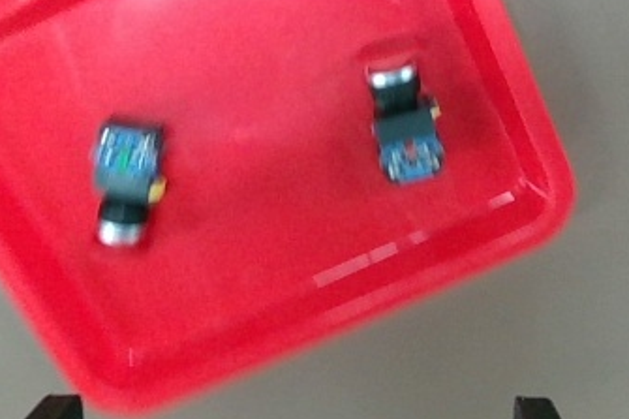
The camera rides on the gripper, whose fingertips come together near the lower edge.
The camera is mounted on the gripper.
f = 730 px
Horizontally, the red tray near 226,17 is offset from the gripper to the left.
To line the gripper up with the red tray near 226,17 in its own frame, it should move 60 millimetres to the left and 108 millimetres up.
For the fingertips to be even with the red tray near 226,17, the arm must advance 264 millimetres.
